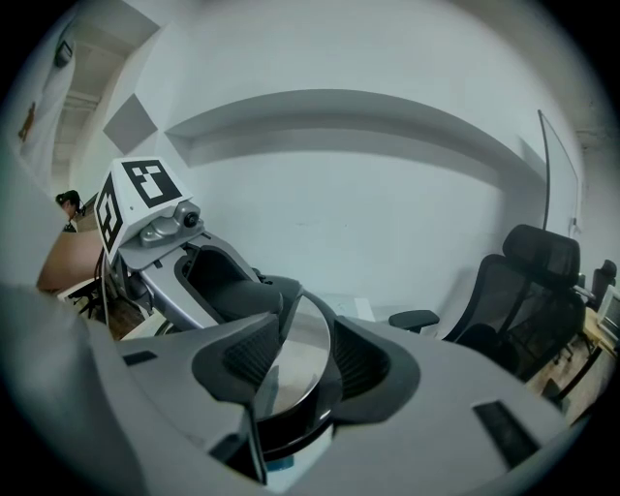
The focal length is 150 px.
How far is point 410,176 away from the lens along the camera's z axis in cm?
47.5

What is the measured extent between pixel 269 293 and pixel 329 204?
466 mm

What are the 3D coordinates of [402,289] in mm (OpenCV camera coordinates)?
(429, 204, 599)

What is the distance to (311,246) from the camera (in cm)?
58.7

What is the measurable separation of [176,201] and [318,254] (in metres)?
0.516

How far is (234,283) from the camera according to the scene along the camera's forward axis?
0.145 m

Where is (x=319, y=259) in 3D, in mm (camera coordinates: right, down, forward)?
(37, 57, 598)

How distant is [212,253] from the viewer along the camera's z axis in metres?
0.147

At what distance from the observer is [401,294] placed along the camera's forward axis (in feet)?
1.997

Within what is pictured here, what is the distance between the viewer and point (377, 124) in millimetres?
431

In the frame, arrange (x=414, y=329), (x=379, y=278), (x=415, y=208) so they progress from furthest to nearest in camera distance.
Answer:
(x=379, y=278) → (x=415, y=208) → (x=414, y=329)

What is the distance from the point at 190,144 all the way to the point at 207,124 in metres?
0.185

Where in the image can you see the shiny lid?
[295, 357]

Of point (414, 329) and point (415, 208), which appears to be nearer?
point (414, 329)

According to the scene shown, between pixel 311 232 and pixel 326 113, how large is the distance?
0.457m

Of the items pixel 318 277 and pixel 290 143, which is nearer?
pixel 290 143

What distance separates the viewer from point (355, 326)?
3.29 inches

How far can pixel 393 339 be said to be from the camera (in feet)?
0.208
